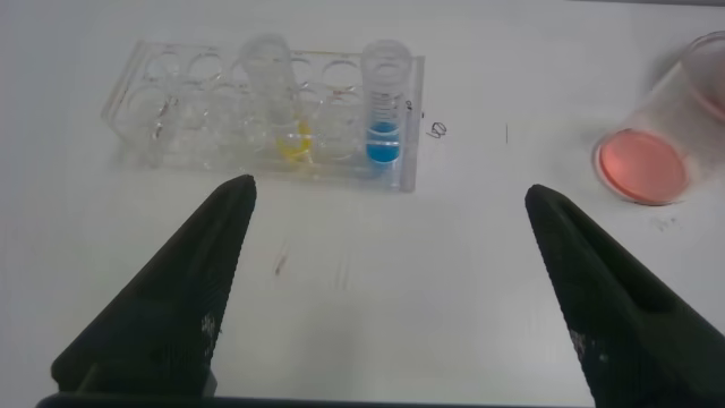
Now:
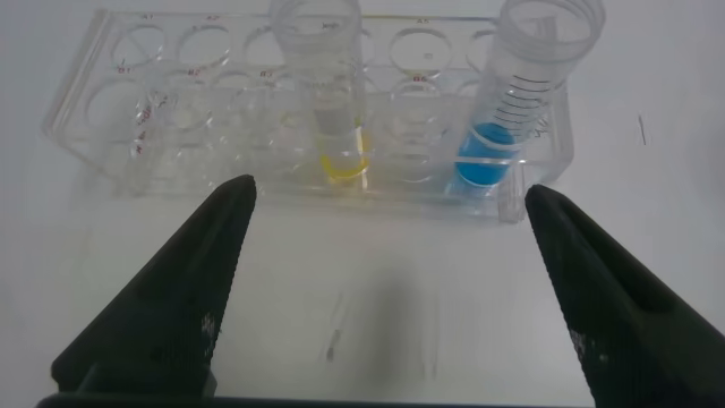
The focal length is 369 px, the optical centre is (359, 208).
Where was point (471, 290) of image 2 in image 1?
[371, 231]
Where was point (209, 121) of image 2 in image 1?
[205, 115]
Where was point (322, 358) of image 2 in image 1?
[269, 270]
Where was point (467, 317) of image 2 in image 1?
[366, 248]
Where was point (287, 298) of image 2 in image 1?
[250, 233]
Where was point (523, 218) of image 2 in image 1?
[415, 188]
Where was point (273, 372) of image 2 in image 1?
[237, 277]
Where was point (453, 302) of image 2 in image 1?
[359, 238]
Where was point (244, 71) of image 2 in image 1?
[232, 84]
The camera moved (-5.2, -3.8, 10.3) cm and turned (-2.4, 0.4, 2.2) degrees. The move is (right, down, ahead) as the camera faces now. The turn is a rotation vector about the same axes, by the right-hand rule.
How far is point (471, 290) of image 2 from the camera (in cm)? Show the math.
Same point in image 1: (371, 231)
Lens distortion: small
Without the rotation = (371, 231) rotated by (2.4, -0.4, -2.2) degrees = (369, 215)
Shift in x = 369 - 471 = -102 px
Pixels from centre = 369 - 359 = 10 px
Depth = (focal length · move right - pixels from centre · move ahead) / shift = (369 · (-5.2) - 10 · 10.3) / (-102) = (-1918.8 - 103) / (-102) = -2021.8 / (-102) = 19.8 cm
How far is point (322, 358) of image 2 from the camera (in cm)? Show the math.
Same point in image 1: (269, 270)
Lens distortion: small
Without the rotation = (269, 270) rotated by (2.4, -0.4, -2.2) degrees = (269, 258)
Shift in y = 258 - 358 = -100 px
Pixels from centre = 258 - 208 = 50 px
Depth = (focal length · move down - pixels from centre · move ahead) / shift = (369 · (-3.8) - 50 · 10.3) / (-100) = (-1402.2 - 515) / (-100) = -1917.2 / (-100) = 19.2 cm
